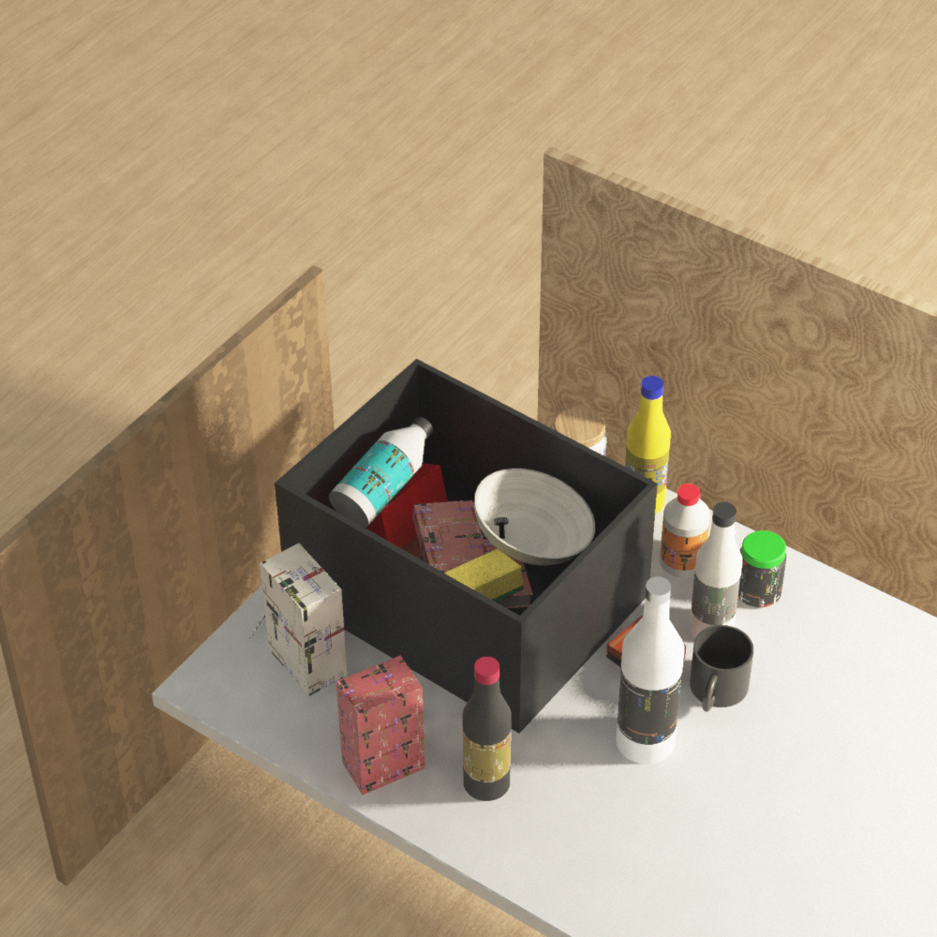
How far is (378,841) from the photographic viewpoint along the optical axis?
3562 mm

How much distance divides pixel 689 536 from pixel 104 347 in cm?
174.3

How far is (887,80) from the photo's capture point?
500.6cm

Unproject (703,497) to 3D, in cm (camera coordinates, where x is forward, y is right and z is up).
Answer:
(353.4, 37.3, -4.5)

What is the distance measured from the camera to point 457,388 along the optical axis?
119.48 inches

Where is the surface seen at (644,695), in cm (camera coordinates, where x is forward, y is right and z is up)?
(275.5, 21.8, -28.2)

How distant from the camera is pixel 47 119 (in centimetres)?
491.8

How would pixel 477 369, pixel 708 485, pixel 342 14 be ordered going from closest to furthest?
pixel 708 485 < pixel 477 369 < pixel 342 14

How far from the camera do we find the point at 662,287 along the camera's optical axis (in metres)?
3.298

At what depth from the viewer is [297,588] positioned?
283.2 centimetres

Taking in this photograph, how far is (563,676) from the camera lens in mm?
2926

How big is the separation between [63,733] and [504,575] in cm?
83.3

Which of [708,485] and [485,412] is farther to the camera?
[708,485]

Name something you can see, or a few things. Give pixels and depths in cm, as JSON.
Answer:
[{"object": "jar", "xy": [762, 569], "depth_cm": 297.9}]

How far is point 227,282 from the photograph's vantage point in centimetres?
452.7

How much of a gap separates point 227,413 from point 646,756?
881mm

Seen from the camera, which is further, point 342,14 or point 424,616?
point 342,14

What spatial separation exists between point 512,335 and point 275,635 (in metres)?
1.587
